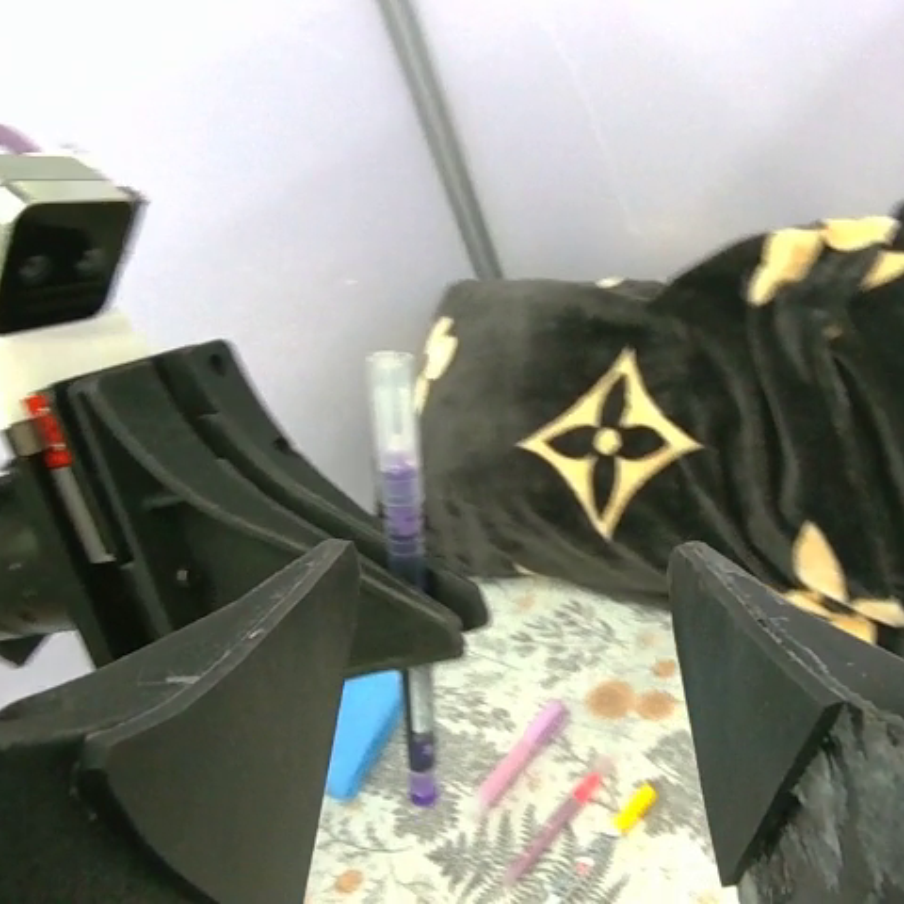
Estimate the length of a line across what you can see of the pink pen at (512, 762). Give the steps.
True size ≈ 10.5 cm
Edges: (478, 801), (564, 705)
Size in pixels = √((564 − 478)² + (801 − 705)²) = 129 px
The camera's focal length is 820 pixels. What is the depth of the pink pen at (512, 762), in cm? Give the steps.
Distance = focal length × true size ÷ size in pixels = 820 × 10.5 ÷ 129 = 66.7 cm
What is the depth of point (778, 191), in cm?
76.5
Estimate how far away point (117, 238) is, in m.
0.227
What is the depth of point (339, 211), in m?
0.905
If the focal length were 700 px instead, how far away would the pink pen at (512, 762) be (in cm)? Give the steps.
Distance = focal length × true size ÷ size in pixels = 700 × 10.5 ÷ 129 = 57.0 cm
